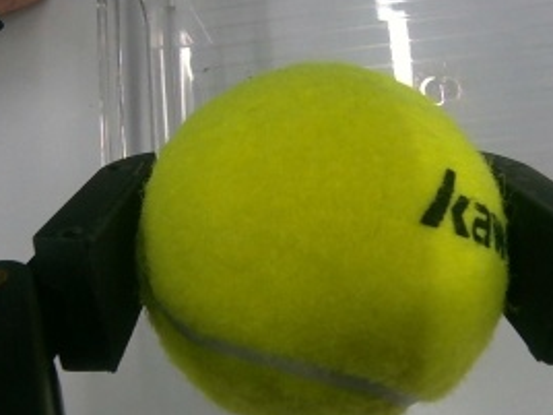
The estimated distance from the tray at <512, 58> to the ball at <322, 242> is 19.3 cm.
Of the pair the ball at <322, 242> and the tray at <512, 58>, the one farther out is the tray.
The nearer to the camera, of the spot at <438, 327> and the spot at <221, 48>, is the spot at <438, 327>.
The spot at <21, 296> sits 6.6 cm from the camera.
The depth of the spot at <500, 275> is 7.4 cm.
